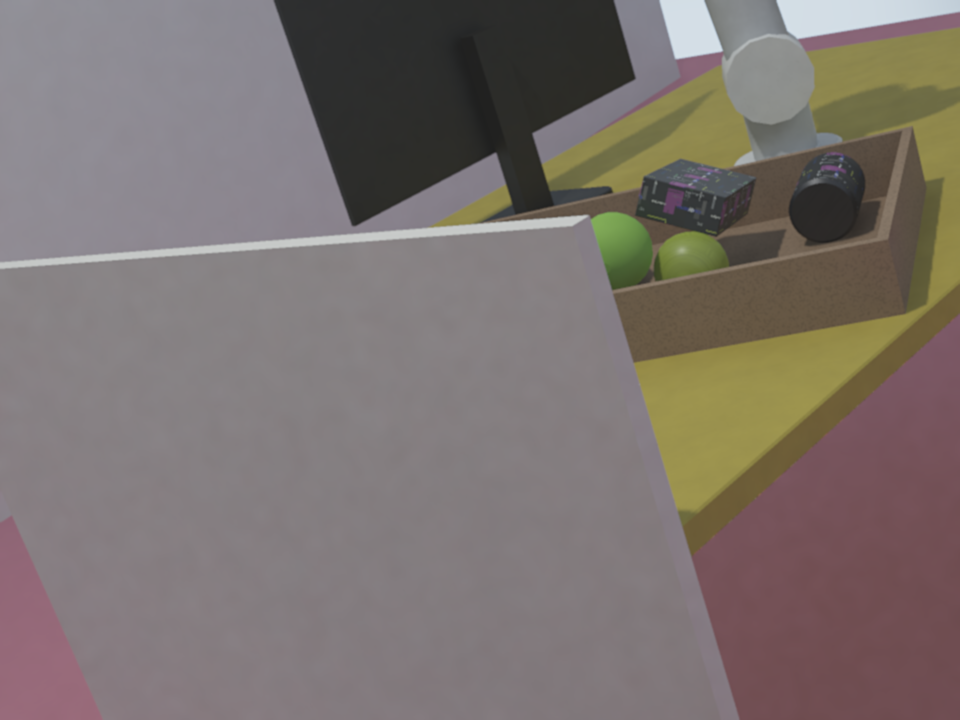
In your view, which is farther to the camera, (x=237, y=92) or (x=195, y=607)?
(x=237, y=92)

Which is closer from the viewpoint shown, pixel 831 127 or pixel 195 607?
pixel 195 607

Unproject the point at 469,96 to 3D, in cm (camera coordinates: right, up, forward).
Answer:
(-1.4, 36.2, 213.4)

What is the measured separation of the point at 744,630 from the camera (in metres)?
2.342

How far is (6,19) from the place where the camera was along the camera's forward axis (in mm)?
4023

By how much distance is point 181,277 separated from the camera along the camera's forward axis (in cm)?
143.1

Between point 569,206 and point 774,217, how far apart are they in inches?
9.90

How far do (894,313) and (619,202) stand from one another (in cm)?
52.4

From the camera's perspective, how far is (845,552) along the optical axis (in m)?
2.467

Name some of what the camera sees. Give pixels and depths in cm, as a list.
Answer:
- monitor (449, 89): 210.8 cm
- can (827, 198): 167.7 cm

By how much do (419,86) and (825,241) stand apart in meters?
0.636

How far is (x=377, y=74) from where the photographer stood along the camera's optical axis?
2.020m

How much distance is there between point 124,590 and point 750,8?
1.027 meters

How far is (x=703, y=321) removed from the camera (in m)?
1.505

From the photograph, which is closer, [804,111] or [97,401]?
[97,401]

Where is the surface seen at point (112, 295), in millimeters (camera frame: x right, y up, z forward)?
(-362, 63, 1527)

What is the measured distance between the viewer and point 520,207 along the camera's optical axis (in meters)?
2.183

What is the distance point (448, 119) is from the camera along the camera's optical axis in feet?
6.914
